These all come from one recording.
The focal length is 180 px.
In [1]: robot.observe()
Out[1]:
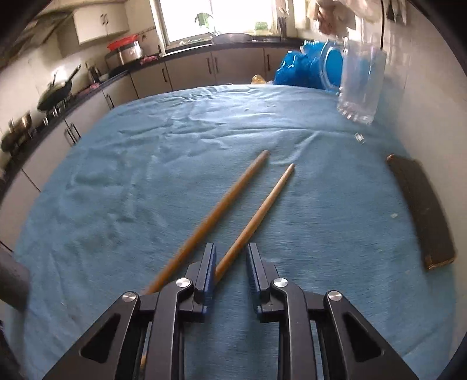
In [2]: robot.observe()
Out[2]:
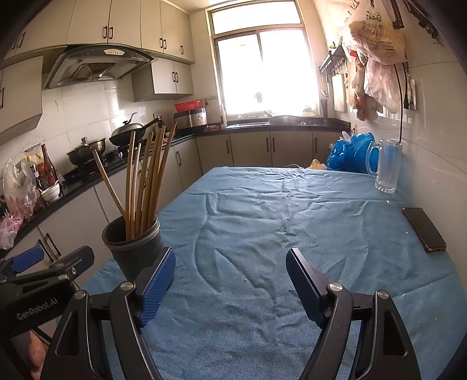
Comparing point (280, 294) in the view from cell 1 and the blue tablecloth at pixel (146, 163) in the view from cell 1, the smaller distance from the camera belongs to point (280, 294) in the view from cell 1.
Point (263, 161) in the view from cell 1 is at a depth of 0.183 metres.
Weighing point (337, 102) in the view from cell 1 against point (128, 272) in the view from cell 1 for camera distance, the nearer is point (128, 272) in the view from cell 1.
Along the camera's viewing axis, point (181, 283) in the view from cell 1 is 0.075 metres out.
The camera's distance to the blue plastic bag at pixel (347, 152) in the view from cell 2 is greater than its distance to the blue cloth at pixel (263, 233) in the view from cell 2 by 0.361 metres.
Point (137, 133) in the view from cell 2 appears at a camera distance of 1.167 metres.
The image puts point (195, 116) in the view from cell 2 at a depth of 1.575 metres.
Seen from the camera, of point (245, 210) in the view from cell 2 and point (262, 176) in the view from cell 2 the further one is point (262, 176) in the view from cell 2.
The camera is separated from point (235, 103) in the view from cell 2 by 1.975 metres.
